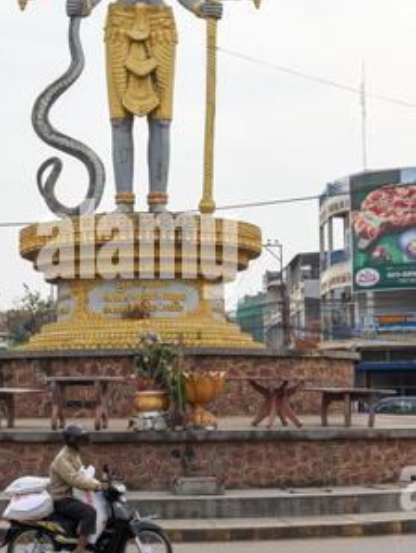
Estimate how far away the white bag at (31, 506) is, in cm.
784.8
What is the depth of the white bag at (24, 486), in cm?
800.0
